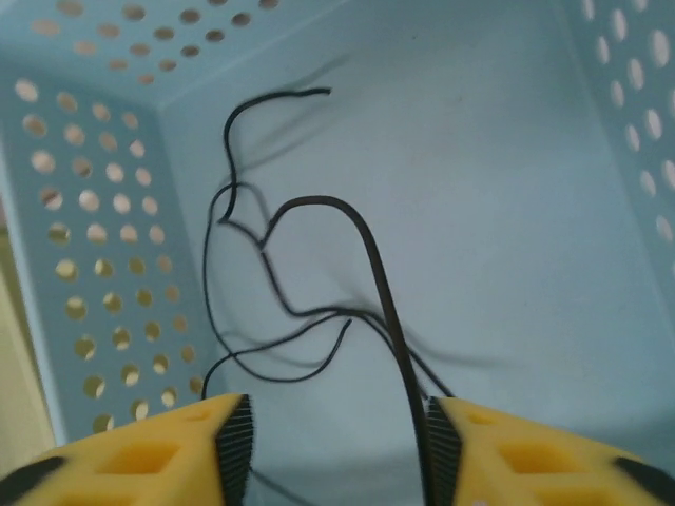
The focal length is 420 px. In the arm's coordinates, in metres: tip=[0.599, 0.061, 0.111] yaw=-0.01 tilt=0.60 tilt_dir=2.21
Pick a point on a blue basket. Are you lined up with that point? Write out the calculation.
Blue basket: at (527, 211)
Spot straight below the gripper: (421, 343)
Offset right in the image ≈ 0.041 m
Offset up in the image ≈ 0.053 m
Image right, in the arm's axes = (cos(yaw), sin(yaw)) = (cos(-0.01), sin(-0.01)) = (1.000, -0.010)
Image up, in the arm's axes = (-sin(yaw), cos(yaw)) = (0.010, 1.000)
Move = offset right * image right + offset up * image up = 0.041 * (1.000, -0.010) + 0.053 * (0.010, 1.000) = (0.042, 0.053) m
Target = tip + move = (0.599, 0.061) + (0.042, 0.053) = (0.641, 0.114) m
Distance to move = sqrt(0.042^2 + 0.053^2) = 0.068 m
Lined up (within 0.02 m)? 0.068 >= 0.02, so no
